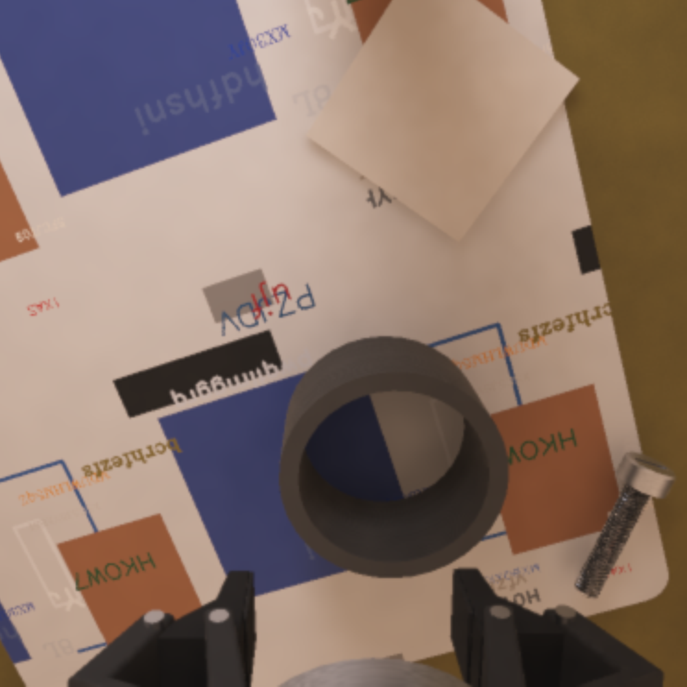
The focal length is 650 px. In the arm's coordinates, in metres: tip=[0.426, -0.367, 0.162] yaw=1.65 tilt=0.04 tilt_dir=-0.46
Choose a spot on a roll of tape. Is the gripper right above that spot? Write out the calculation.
Roll of tape: pixel (416, 518)
Spot straight below the gripper: (340, 410)
Gap right in the picture ≈ 0.034 m
Gap up in the picture ≈ -0.045 m
Picture right, in the arm's axes = (cos(yaw), sin(yaw)) = (cos(1.65), sin(1.65)) = (-0.079, 0.997)
Picture up, in the arm's axes = (-sin(yaw), cos(yaw)) = (-0.997, -0.079)
Move = gap right * picture right + gap up * picture up = 0.034 * (-0.079, 0.997) + (-0.045) * (-0.997, -0.079) = (0.042, 0.037) m
New position = tip + move = (0.426, -0.367) + (0.042, 0.037) = (0.468, -0.330) m
Length of the move = sqrt(0.042^2 + 0.037^2) = 0.056 m
Lined up (within 0.02 m)? 0.056 >= 0.02, so no
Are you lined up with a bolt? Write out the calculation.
Bolt: pixel (623, 518)
Spot straight below the gripper: (340, 410)
Gap right in the picture ≈ 0.129 m
Gap up in the picture ≈ -0.048 m
Picture right, in the arm's axes = (cos(yaw), sin(yaw)) = (cos(1.65), sin(1.65)) = (-0.079, 0.997)
Picture up, in the arm's axes = (-sin(yaw), cos(yaw)) = (-0.997, -0.079)
Move = gap right * picture right + gap up * picture up = 0.129 * (-0.079, 0.997) + (-0.048) * (-0.997, -0.079) = (0.038, 0.132) m
New position = tip + move = (0.426, -0.367) + (0.038, 0.132) = (0.464, -0.235) m
Length of the move = sqrt(0.038^2 + 0.132^2) = 0.137 m
Lined up (within 0.02 m)? 0.137 >= 0.02, so no
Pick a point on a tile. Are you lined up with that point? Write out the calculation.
Tile: pixel (442, 102)
Spot straight below the gripper: (340, 410)
Gap right in the picture ≈ 0.042 m
Gap up in the picture ≈ 0.135 m
Picture right, in the arm's axes = (cos(yaw), sin(yaw)) = (cos(1.65), sin(1.65)) = (-0.079, 0.997)
Picture up, in the arm's axes = (-sin(yaw), cos(yaw)) = (-0.997, -0.079)
Move = gap right * picture right + gap up * picture up = 0.042 * (-0.079, 0.997) + 0.135 * (-0.997, -0.079) = (-0.138, 0.031) m
New position = tip + move = (0.426, -0.367) + (-0.138, 0.031) = (0.288, -0.336) m
Length of the move = sqrt((-0.138)^2 + 0.031^2) = 0.141 m
Lined up (within 0.02 m)? 0.141 >= 0.02, so no
